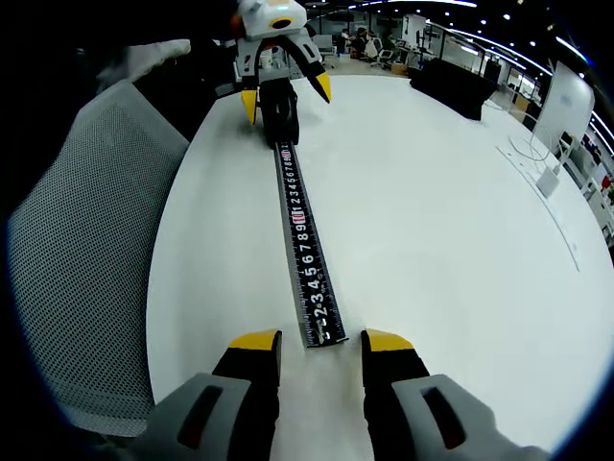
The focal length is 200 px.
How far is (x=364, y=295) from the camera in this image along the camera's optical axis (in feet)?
0.458

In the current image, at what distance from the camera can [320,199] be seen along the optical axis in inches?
7.53

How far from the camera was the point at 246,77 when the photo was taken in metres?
0.196

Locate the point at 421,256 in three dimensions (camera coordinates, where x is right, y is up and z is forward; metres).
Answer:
(0.088, -0.017, 0.152)

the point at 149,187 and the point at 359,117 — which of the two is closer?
the point at 149,187

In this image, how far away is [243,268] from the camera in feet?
0.514

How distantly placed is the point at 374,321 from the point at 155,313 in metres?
0.188

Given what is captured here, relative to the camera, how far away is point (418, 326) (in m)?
0.123

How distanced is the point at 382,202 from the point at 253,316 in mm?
150

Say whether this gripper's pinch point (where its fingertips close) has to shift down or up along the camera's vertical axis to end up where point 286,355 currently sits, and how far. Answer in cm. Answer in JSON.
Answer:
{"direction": "down", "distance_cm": 1.8}

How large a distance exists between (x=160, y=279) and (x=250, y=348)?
5.43 inches

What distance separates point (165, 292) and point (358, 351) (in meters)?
0.171

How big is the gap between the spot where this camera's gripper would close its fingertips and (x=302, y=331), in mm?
13

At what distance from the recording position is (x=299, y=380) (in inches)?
4.29

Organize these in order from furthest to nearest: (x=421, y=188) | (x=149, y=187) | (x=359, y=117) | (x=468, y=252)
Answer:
(x=359, y=117) → (x=149, y=187) → (x=421, y=188) → (x=468, y=252)

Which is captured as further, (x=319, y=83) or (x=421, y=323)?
(x=319, y=83)

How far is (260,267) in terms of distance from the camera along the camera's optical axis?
0.156 metres

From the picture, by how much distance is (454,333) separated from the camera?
11.5 cm

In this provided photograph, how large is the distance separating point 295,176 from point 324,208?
48 mm

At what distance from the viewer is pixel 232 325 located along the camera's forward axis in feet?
0.431

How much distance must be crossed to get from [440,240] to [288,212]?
139mm

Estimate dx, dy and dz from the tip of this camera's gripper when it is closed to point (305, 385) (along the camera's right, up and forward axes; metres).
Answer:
(-0.010, -0.036, -0.018)

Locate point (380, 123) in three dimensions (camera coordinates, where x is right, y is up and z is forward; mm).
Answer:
(103, 179, 278)

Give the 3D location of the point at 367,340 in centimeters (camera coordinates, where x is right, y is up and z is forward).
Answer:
(2.7, -5.3, 9.2)

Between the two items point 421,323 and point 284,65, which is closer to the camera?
point 421,323

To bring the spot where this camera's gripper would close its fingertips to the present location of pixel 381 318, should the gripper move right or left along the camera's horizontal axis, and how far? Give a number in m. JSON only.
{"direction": "right", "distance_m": 0.042}

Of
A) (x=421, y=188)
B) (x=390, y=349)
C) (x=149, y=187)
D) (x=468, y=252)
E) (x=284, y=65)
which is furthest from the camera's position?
(x=284, y=65)
